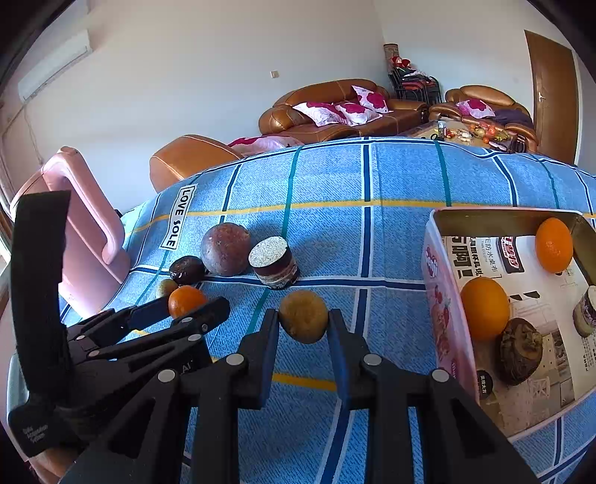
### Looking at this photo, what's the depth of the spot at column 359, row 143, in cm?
22.2 centimeters

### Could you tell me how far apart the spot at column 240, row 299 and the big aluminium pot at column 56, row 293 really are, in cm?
big aluminium pot not visible

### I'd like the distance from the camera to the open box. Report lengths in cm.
10.8 centimeters

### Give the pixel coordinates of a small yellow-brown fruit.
column 304, row 315

